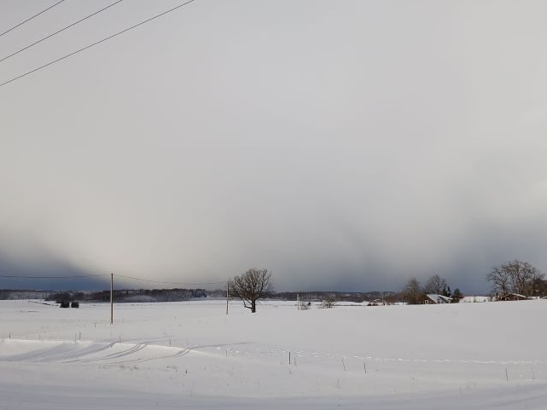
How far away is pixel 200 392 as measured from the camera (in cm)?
1491

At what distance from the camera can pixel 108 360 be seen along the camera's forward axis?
27283 millimetres

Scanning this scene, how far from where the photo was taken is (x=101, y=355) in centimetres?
3018

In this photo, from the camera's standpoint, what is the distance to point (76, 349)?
32.7 meters

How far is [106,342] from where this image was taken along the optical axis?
116 ft

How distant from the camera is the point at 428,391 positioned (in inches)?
588

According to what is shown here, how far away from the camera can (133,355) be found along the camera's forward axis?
29650mm

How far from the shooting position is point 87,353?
30.9 m

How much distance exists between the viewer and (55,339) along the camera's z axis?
39.5 metres
